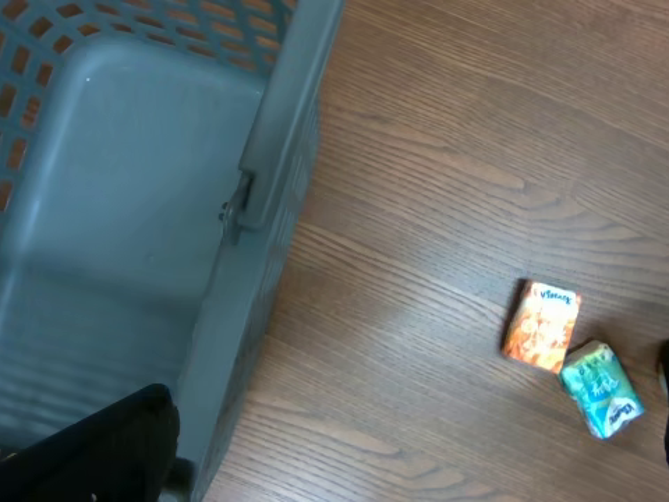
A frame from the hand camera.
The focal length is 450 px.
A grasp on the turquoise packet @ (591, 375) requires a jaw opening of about 5.1 cm.
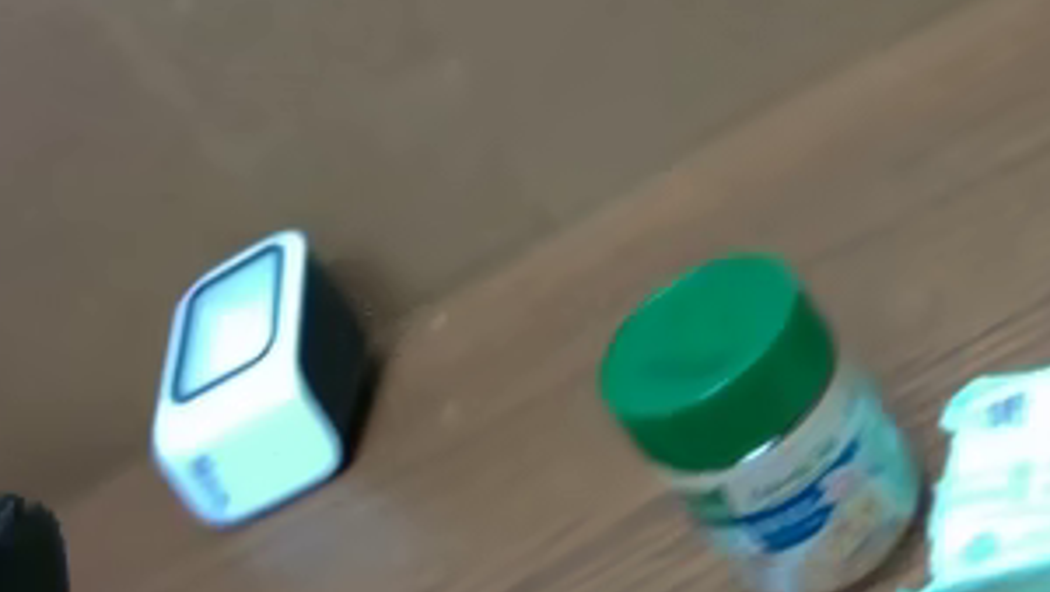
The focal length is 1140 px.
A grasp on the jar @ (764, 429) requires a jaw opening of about 6.0 cm.
